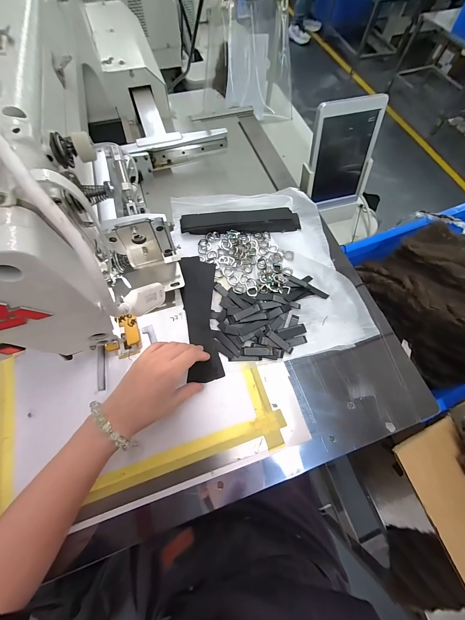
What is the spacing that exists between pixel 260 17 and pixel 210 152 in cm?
46.5

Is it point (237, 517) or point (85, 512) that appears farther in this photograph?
point (237, 517)

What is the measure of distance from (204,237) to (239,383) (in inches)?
10.46

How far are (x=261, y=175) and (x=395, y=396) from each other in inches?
19.31

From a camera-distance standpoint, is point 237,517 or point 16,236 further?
point 237,517

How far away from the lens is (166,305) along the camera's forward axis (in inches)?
15.63

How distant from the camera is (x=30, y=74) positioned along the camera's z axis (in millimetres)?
216

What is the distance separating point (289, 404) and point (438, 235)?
1.575 ft

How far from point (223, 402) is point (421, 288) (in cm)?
42.4

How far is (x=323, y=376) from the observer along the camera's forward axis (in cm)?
36.3

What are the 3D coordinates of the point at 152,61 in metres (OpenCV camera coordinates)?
(-0.189, -0.585, 0.568)

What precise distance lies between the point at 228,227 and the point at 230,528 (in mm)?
492

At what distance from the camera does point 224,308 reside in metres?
0.390

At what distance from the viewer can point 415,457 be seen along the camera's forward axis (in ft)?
1.187

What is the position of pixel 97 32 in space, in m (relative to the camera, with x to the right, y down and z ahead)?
(-0.308, -0.634, 0.549)

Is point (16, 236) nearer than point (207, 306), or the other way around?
point (16, 236)

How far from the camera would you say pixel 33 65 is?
0.223m

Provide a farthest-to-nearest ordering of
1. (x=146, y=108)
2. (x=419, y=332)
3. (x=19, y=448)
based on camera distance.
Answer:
(x=146, y=108), (x=419, y=332), (x=19, y=448)

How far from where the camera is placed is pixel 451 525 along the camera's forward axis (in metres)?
0.337

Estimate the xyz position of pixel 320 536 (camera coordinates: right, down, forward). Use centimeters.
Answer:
(14.6, 37.6, 40.1)

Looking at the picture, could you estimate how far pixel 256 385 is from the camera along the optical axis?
353 millimetres

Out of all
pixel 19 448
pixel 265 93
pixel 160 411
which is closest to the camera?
pixel 160 411

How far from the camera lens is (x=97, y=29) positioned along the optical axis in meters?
0.555
